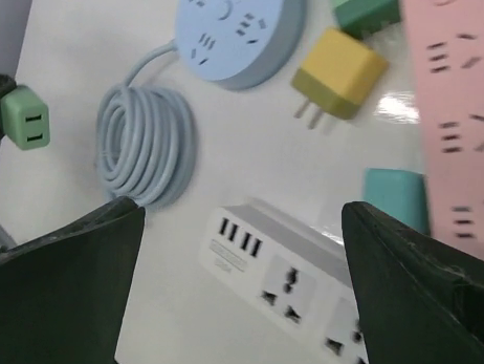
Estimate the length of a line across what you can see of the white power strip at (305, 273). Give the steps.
Real span ≈ 6.3 cm
Edges: (271, 320), (331, 241)
Apparent span = √((331 - 271)² + (320 - 241)²) = 99 px
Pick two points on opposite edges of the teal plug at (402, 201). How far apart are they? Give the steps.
Real span ≈ 3.0 cm
Edges: (363, 198), (425, 203)
Apparent span = √((425 - 363)² + (203 - 198)²) = 62 px
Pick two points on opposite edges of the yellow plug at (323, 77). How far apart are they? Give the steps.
Real span ≈ 4.5 cm
Edges: (302, 62), (361, 103)
Apparent span = √((361 - 302)² + (103 - 62)²) = 72 px
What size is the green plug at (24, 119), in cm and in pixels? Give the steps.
Real span ≈ 5.4 cm
Edges: (22, 85), (27, 149)
Apparent span = √((27 - 22)² + (149 - 85)²) = 64 px
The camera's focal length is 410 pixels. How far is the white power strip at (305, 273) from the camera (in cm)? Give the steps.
Distance from the camera = focal length · real span / apparent span = 410 · 6.3 / 99 = 26.1 cm
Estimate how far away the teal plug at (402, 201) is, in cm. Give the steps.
Distance from the camera = focal length · real span / apparent span = 410 · 3.0 / 62 = 19.8 cm
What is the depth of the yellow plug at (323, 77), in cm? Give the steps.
Distance from the camera = focal length · real span / apparent span = 410 · 4.5 / 72 = 25.6 cm
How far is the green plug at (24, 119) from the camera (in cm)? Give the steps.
Distance from the camera = focal length · real span / apparent span = 410 · 5.4 / 64 = 34.6 cm
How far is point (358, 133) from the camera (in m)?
0.263
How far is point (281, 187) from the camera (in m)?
0.297
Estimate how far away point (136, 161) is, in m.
0.328
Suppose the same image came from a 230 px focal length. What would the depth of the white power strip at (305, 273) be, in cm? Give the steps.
Distance from the camera = focal length · real span / apparent span = 230 · 6.3 / 99 = 14.6 cm
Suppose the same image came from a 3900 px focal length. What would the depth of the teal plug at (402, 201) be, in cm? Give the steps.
Distance from the camera = focal length · real span / apparent span = 3900 · 3.0 / 62 = 188.7 cm
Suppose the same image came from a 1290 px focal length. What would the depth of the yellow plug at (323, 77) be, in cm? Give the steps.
Distance from the camera = focal length · real span / apparent span = 1290 · 4.5 / 72 = 80.6 cm
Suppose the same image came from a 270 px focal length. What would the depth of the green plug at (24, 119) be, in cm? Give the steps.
Distance from the camera = focal length · real span / apparent span = 270 · 5.4 / 64 = 22.8 cm
